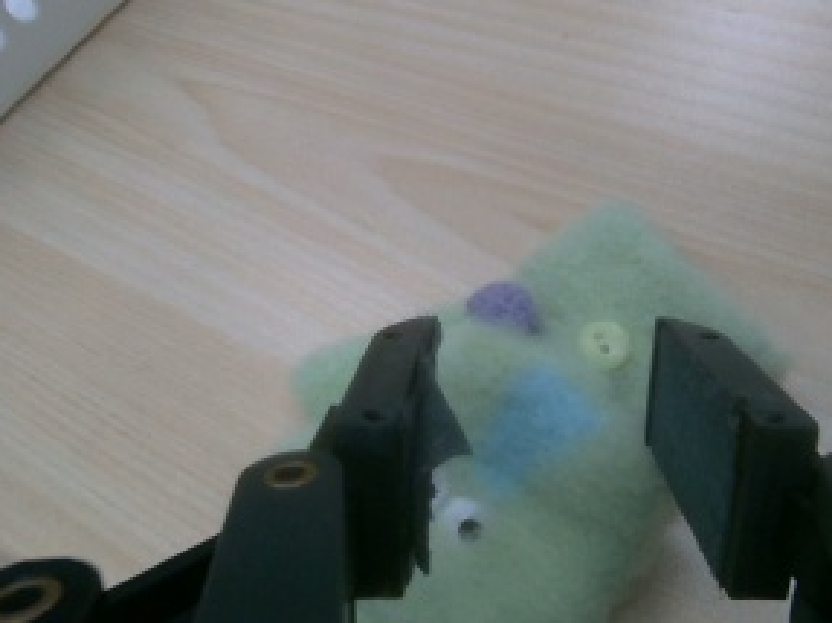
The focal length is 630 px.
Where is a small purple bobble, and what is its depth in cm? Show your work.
Pixel: (502, 302)
Endpoints: (473, 295), (537, 312)
Size in pixels = sqrt((537 - 473)^2 + (312 - 295)^2) = 66 px
Physical size ≈ 1.6 cm
Depth = focal length * physical size / size in pixels = 630 * 1.6 / 66 = 15.3 cm
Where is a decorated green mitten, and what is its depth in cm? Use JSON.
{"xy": [549, 508], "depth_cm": 12.4}
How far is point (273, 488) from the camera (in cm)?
6.4
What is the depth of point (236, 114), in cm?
20.1
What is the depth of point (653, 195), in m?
0.165
